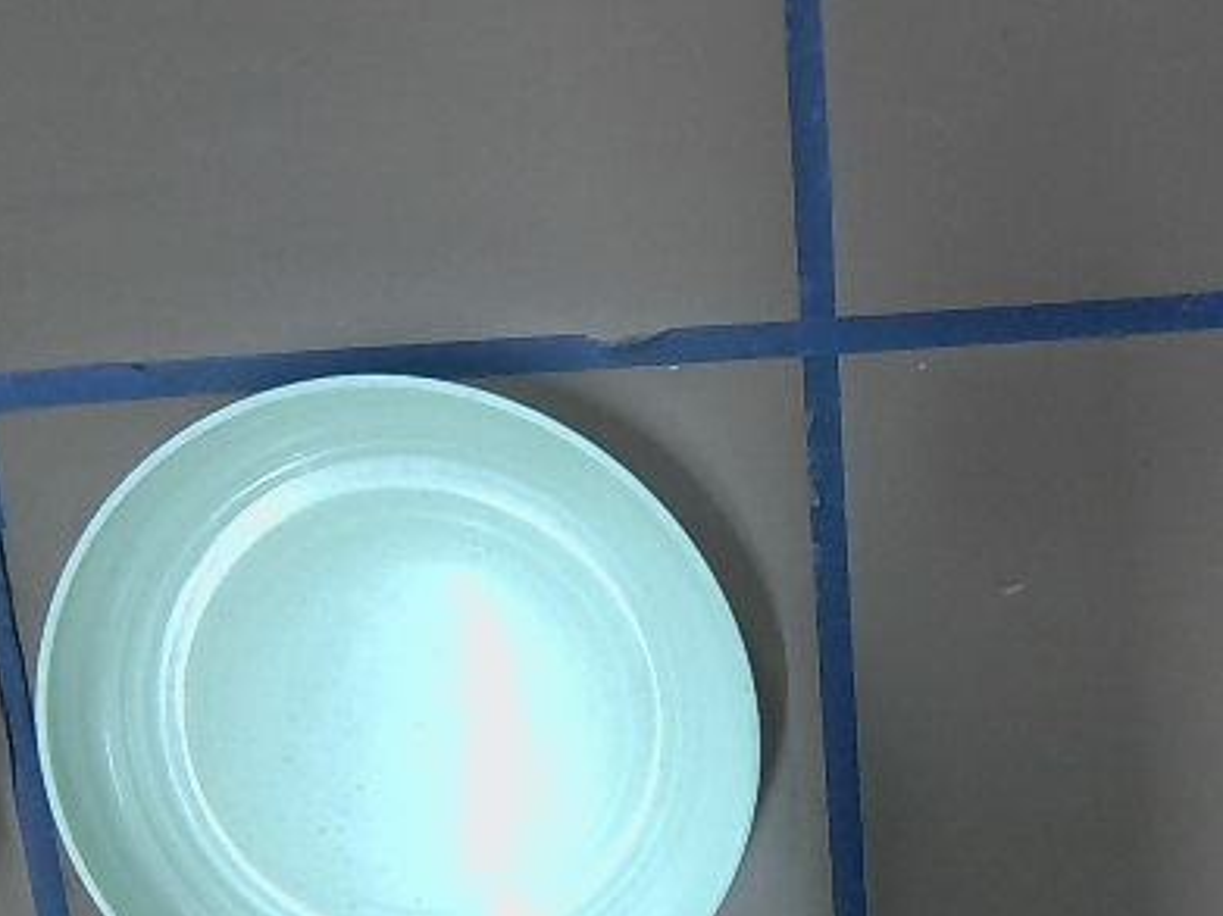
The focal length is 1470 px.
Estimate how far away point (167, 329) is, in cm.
40.3
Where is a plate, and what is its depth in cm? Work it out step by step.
Location: (395, 686)
Endpoints: (38, 714), (754, 728)
Apparent size = sqrt((754 - 38)**2 + (728 - 714)**2) = 716 px
True size ~ 19.7 cm
Distance = focal length * true size / apparent size = 1470 * 19.7 / 716 = 40.4 cm
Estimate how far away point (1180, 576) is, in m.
0.41
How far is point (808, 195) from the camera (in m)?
0.39
